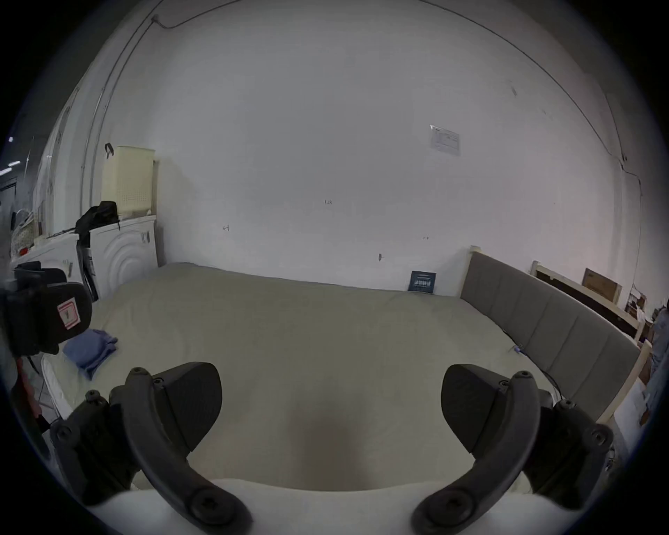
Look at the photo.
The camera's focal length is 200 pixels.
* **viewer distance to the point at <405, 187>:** 102 cm
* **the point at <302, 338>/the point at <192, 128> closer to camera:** the point at <302, 338>
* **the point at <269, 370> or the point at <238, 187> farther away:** the point at <238, 187>
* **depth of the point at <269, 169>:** 100 cm
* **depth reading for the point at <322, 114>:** 90 cm
